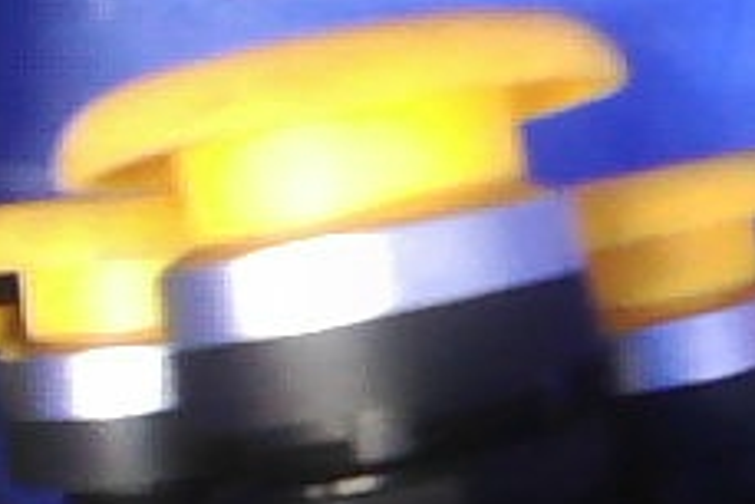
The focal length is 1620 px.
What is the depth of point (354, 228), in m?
0.097
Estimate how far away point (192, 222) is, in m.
0.104
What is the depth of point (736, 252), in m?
0.125
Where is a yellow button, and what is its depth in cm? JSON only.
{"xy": [374, 120], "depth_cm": 9.7}
